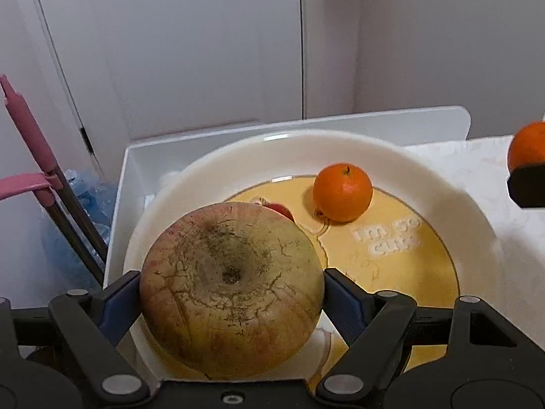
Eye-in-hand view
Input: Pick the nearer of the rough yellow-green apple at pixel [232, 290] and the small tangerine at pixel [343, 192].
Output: The rough yellow-green apple
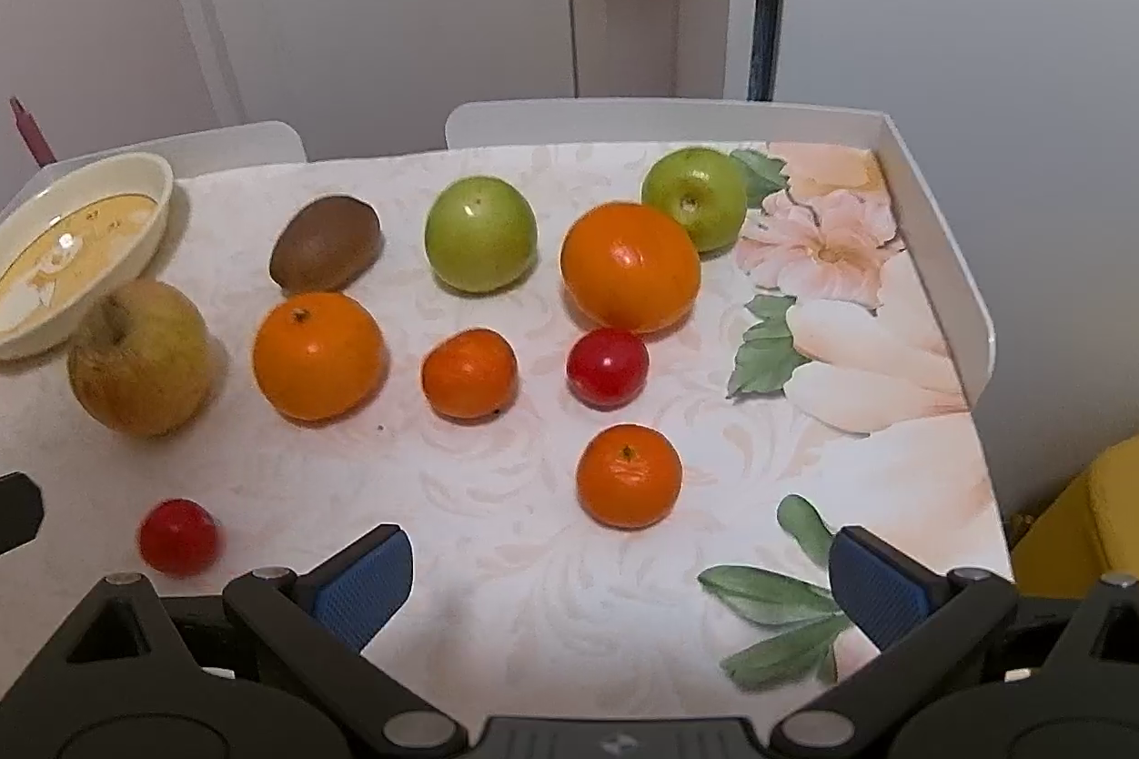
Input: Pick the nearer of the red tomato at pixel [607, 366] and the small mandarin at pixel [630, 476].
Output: The small mandarin
